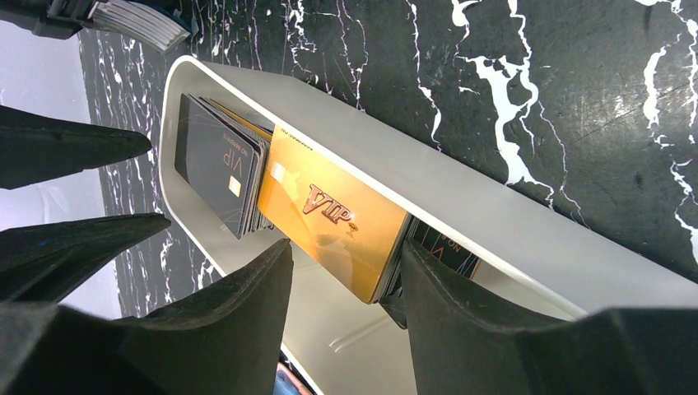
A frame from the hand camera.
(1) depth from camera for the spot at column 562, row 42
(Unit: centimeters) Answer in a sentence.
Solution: The distance between the lens and the spot at column 562, row 42 is 14.6 centimeters.
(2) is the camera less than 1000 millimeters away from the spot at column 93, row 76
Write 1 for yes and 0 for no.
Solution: 1
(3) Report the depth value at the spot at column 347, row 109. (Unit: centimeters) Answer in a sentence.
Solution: In camera coordinates, the spot at column 347, row 109 has a depth of 20.8 centimeters.
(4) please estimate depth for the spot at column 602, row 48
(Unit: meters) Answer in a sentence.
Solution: The spot at column 602, row 48 appears at a camera distance of 0.138 meters.
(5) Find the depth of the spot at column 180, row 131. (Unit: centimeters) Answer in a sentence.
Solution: From where the picture was taken, the spot at column 180, row 131 is about 23.1 centimeters away.
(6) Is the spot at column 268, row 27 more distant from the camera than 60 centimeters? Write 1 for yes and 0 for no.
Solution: 0
